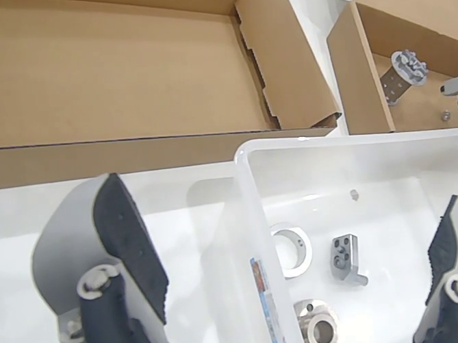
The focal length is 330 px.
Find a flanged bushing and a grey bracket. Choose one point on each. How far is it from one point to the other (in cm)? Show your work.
Flanged bushing: pixel (317, 335), depth: about 27.5 cm
Grey bracket: pixel (347, 259), depth: about 31.1 cm
Offset in the image plane: about 6.5 cm
Depth offset = 31.1 - 27.5 = 3.6 cm
Distance = sqrt(offset in the image plane^2 + depth offset^2) = sqrt(6.5^2 + 3.6^2) = 7.4 cm
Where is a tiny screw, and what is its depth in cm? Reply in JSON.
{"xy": [354, 194], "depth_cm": 36.7}
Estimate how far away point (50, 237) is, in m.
0.080
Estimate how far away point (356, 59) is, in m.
0.392
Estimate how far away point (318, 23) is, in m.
0.480
